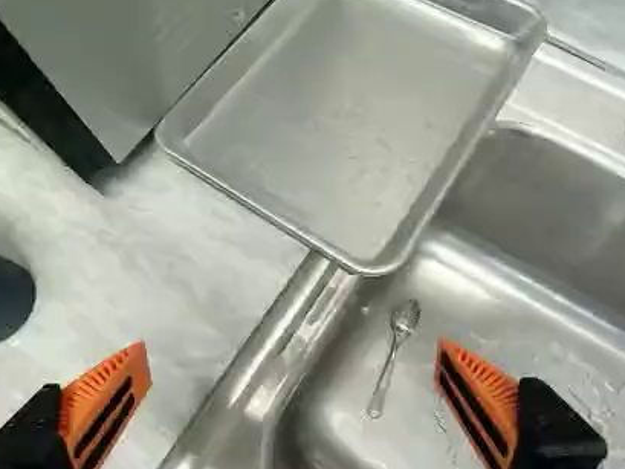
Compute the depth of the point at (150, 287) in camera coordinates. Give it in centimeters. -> 28.5
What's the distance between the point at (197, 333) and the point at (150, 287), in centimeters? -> 5.6
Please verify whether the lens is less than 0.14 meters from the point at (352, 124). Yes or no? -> No
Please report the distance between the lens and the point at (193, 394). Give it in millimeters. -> 255
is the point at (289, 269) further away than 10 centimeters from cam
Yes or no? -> Yes
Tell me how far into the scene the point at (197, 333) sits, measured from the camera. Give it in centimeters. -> 27.2
